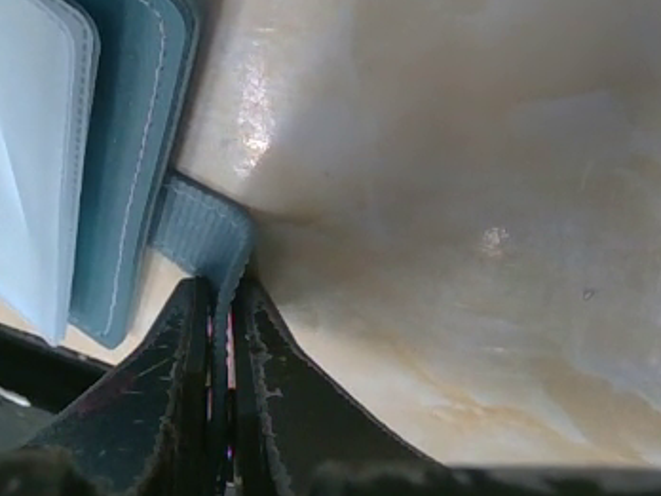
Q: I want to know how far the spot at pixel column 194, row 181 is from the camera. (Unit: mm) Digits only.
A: 132
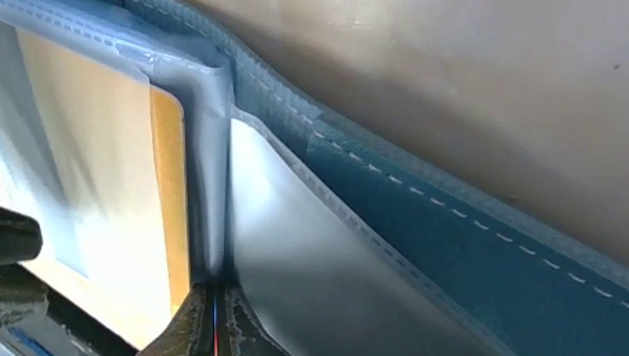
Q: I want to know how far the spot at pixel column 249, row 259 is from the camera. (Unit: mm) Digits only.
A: 116
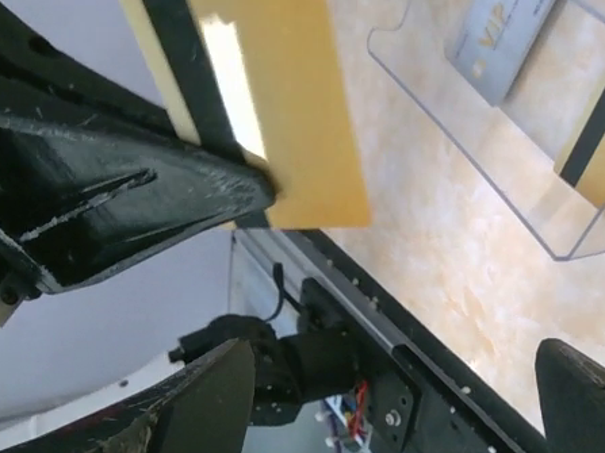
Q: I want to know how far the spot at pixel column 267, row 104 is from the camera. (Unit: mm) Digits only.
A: 169
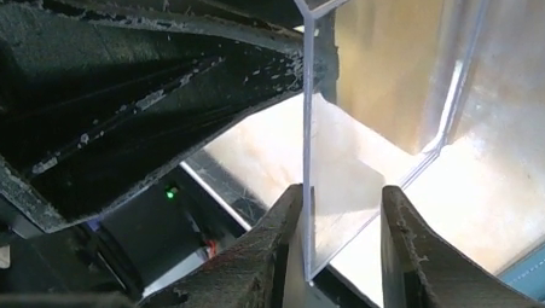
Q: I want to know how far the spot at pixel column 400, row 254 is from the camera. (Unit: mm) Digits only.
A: 95
